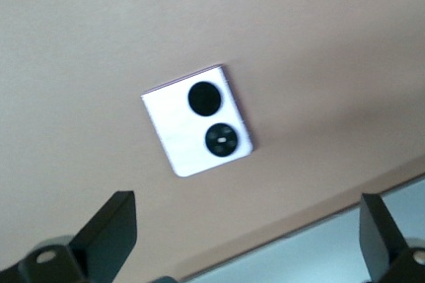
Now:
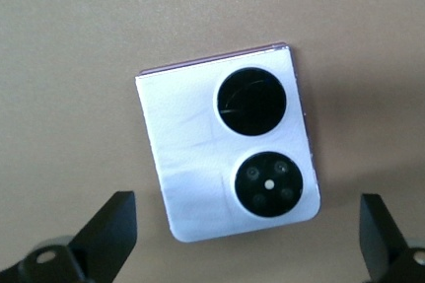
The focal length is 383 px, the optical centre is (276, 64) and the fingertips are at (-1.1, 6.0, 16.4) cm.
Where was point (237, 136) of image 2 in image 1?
[201, 117]
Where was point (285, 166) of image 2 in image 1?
[228, 129]
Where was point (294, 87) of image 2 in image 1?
[226, 87]
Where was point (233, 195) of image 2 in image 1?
[205, 148]
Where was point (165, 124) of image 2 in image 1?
[161, 118]
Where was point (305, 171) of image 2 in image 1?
[239, 129]
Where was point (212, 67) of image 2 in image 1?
[182, 84]
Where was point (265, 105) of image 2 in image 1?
[212, 99]
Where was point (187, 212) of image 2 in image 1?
[183, 161]
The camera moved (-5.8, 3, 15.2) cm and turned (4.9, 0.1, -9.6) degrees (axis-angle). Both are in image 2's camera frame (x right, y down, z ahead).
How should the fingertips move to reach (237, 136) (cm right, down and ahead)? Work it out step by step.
Same point in image 1: (201, 117)
Lens distortion: small
Corrected for the turn = (201, 117) rotated by (-4.9, -0.1, 9.6) degrees = (189, 137)
Parallax in x = 189 - 237 = -48 px
Pixels from centre = 189 - 276 = -87 px
Depth = (focal length * move right - pixels from centre * move ahead) / parallax = (383 * (-5.8) - (-87) * 15.2) / (-48) = (-2221.4 - (-1322.4)) / (-48) = -899 / (-48) = 18.7 cm
Right of the camera = (x - centre x) * depth / focal length = (237 - 276) * 18.7 / 383 = -1.9 cm
Down from the camera = (y - centre y) * depth / focal length = (136 - 64) * 18.7 / 383 = 3.5 cm
From the fingertips = (right, down, depth) - fingertips = (-1.9, 3.5, 18.7) - (-1.1, 6.0, 16.4) = (-0.8, -2.5, 2.3) cm
Between the fingers? no
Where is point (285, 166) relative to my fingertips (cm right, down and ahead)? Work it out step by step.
Same point in image 1: (228, 129)
Lens distortion: small
Corrected for the turn = (228, 129) rotated by (-4.9, -0.1, 9.6) degrees = (213, 154)
Parallax in x = 213 - 285 = -72 px
Pixels from centre = 213 - 276 = -63 px
Depth = (focal length * move right - pixels from centre * move ahead) / parallax = (383 * (-5.8) - (-63) * 15.2) / (-72) = (-2221.4 - (-957.6)) / (-72) = -1263.8 / (-72) = 17.6 cm
Right of the camera = (x - centre x) * depth / focal length = (285 - 276) * 17.6 / 383 = 0.4 cm
Down from the camera = (y - centre y) * depth / focal length = (166 - 64) * 17.6 / 383 = 4.7 cm
From the fingertips = (right, down, depth) - fingertips = (0.4, 4.7, 17.6) - (-1.1, 6.0, 16.4) = (1.5, -1.3, 1.2) cm
Between the fingers? maybe
